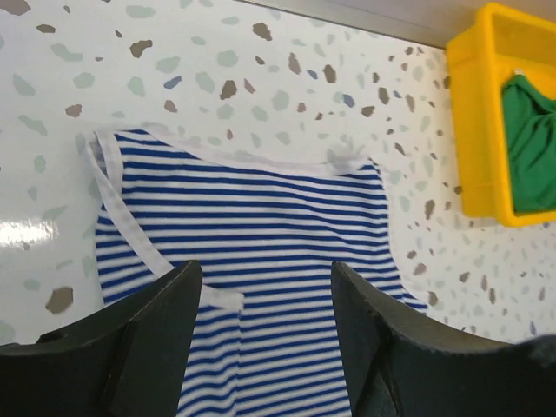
<question>how much distance between gripper fingers and the green cloth near (529,148)
Report lengths in metres.</question>
<answer>approximately 0.446 meters</answer>
<question>how much distance between gripper fingers and the yellow tray near (473,130)
Report lengths in metres.</question>
<answer>approximately 0.352 meters</answer>
